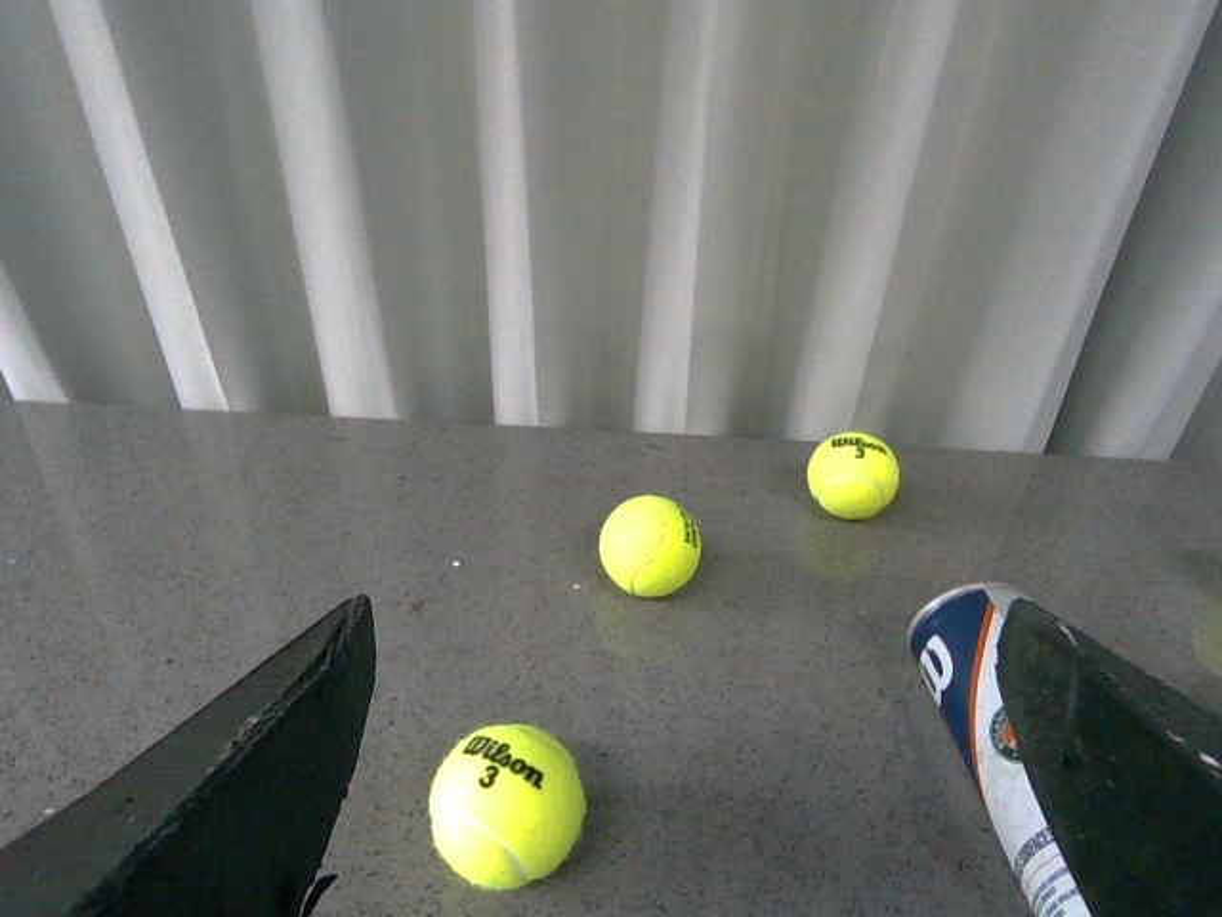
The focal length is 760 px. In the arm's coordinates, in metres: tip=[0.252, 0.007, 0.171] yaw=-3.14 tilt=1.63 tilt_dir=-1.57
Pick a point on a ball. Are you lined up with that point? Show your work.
Ball: at (506, 797)
Spot straight below the gripper: below the picture
Error right in the picture ≈ -0.047 m
Error up in the picture ≈ 0.139 m
Picture right, in the arm's axes = (cos(yaw), sin(yaw)) = (cos(-3.14), sin(-3.14)) = (-1.000, -0.002)
Picture up, in the arm's axes = (-sin(yaw), cos(yaw)) = (0.002, -1.000)
Move = error right · picture right + error up · picture up = -0.047 · (-1.000, -0.002) + 0.139 · (0.002, -1.000) = (0.047, -0.139) m
New position = tip + move = (0.252, 0.007) + (0.047, -0.139) = (0.299, -0.132) m
Length of the move = √(0.047² + (-0.139)²) = 0.147 m
Lined up (within 0.02 m)? 0.147 ≥ 0.02, so no
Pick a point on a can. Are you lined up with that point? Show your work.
Can: at (957, 629)
Spot straight below the gripper: below the picture
Error right in the picture ≈ 0.164 m
Error up in the picture ≈ 0.216 m
Picture right, in the arm's axes = (cos(yaw), sin(yaw)) = (cos(-3.14), sin(-3.14)) = (-1.000, -0.002)
Picture up, in the arm's axes = (-sin(yaw), cos(yaw)) = (0.002, -1.000)
Move = error right · picture right + error up · picture up = 0.164 · (-1.000, -0.002) + 0.216 · (0.002, -1.000) = (-0.164, -0.216) m
New position = tip + move = (0.252, 0.007) + (-0.164, -0.216) = (0.088, -0.209) m
Length of the move = √((-0.164)² + (-0.216)²) = 0.271 m
Lined up (within 0.02 m)? 0.271 ≥ 0.02, so no
